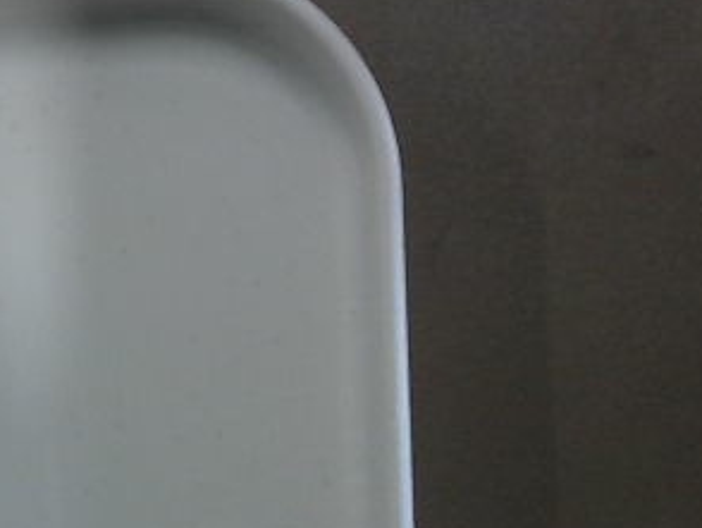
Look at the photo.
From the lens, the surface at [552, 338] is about 17 centimetres away.
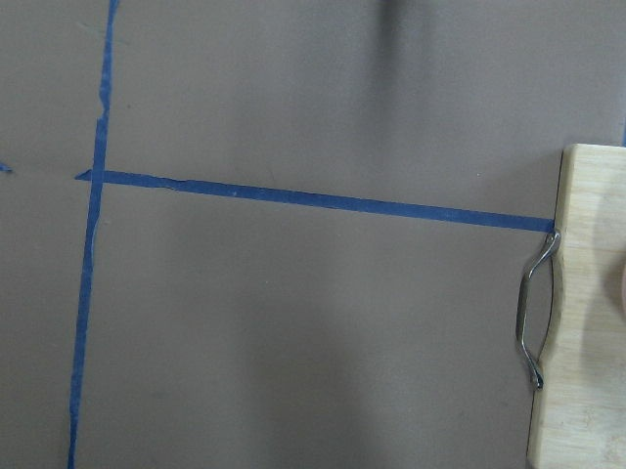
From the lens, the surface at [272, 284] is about 36 centimetres away.
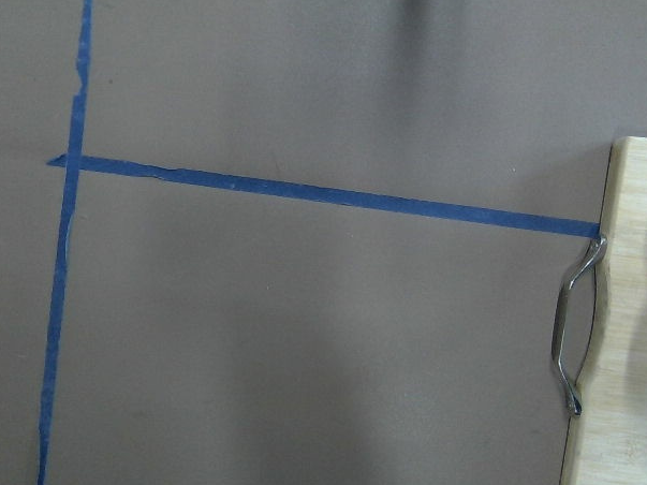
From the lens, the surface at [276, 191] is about 33 centimetres away.
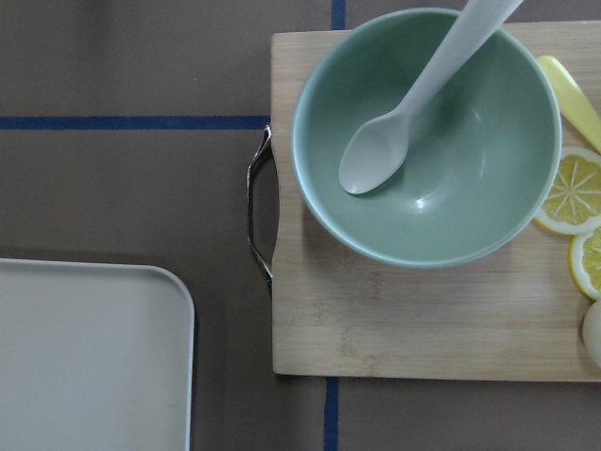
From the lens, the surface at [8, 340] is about 33 centimetres away.
